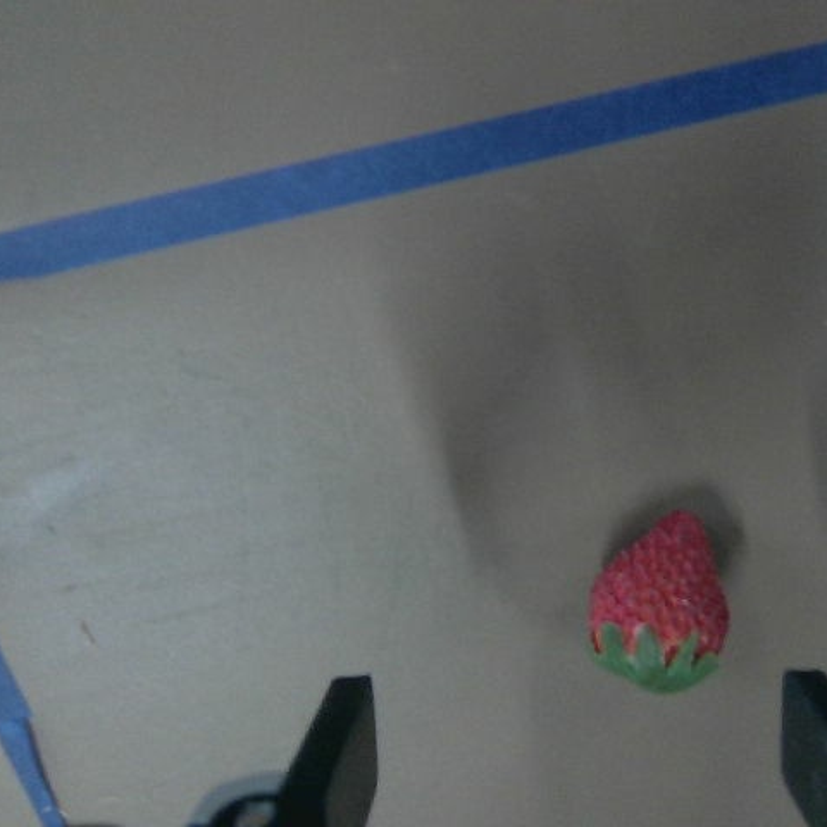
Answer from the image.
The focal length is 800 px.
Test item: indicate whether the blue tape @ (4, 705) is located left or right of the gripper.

left

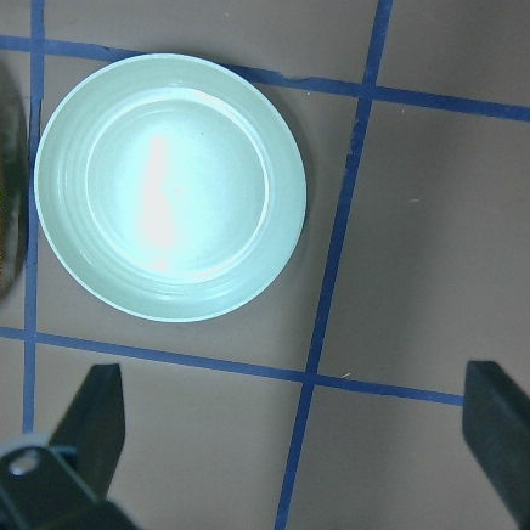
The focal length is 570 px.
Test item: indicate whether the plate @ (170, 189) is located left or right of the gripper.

left

